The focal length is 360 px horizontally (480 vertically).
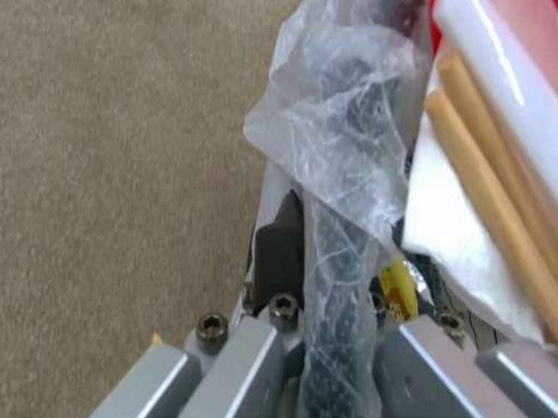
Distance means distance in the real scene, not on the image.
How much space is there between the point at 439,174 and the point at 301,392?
0.192 ft

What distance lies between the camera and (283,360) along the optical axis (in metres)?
0.095

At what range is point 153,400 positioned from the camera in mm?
70

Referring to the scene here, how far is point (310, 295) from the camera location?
4.18 inches

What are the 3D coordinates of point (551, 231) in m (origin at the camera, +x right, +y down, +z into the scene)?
(0.067, 0.004, 0.089)

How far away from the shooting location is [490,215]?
9.3 centimetres

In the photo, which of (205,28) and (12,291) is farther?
(205,28)

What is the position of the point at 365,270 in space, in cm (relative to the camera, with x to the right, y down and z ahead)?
(2.5, 1.3, 10.3)

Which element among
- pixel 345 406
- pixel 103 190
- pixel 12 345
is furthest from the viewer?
pixel 103 190

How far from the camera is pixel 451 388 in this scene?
7.2cm

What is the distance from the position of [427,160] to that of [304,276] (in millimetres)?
45

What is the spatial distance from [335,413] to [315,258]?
1.31 inches

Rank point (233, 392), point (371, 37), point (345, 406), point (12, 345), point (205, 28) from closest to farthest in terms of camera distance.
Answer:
point (233, 392)
point (345, 406)
point (371, 37)
point (12, 345)
point (205, 28)

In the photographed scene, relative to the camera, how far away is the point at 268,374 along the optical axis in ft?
0.279

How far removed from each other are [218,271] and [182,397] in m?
0.315

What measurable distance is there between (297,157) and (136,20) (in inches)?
15.49

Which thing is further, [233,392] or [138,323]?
[138,323]

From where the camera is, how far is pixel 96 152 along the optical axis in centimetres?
37.7

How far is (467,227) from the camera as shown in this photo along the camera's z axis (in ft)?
0.313

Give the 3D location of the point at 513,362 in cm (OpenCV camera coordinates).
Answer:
(5.1, 2.5, 7.8)

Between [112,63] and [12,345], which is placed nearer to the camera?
[12,345]

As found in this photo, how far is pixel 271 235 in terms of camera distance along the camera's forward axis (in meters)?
0.126

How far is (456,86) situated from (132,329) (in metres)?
0.337
